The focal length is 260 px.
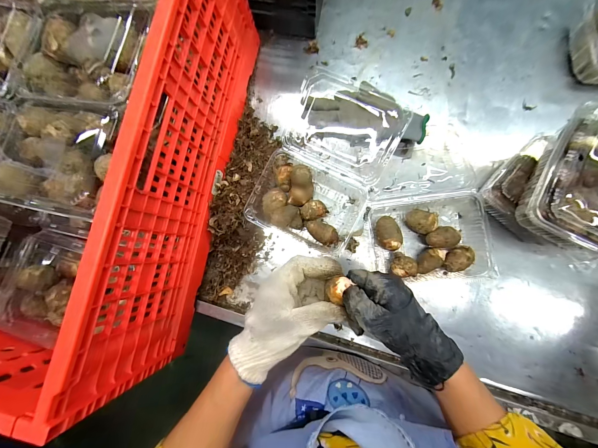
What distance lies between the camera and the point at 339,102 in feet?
1.503

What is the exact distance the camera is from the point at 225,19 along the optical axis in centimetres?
39.1

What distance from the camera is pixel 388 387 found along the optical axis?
1.115ft

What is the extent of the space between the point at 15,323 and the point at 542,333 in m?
0.766

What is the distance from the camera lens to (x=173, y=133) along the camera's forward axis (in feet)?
1.067

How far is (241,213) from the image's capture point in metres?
0.438

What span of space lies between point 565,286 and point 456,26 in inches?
19.07

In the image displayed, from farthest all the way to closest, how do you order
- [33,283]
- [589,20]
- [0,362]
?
[589,20], [33,283], [0,362]

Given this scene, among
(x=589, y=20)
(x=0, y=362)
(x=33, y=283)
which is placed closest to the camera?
(x=0, y=362)

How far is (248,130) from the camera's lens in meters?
0.467

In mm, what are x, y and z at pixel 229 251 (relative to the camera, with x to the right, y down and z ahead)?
(-123, 49, 458)

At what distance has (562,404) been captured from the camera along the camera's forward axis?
1.289 feet

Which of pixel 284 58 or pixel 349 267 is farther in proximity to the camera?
pixel 284 58

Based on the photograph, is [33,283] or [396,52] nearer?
[33,283]

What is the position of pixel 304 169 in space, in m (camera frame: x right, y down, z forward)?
(0.009, -0.087, 0.412)

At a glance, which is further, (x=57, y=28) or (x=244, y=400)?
(x=57, y=28)

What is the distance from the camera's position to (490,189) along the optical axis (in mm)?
382

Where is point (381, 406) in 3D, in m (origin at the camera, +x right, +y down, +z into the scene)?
(0.099, 0.219, 0.309)

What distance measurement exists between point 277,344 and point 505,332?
39.6 centimetres

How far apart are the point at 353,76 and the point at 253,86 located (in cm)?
19.0

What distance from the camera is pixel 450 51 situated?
464mm

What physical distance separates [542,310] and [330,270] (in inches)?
15.91

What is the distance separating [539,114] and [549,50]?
12.3 cm
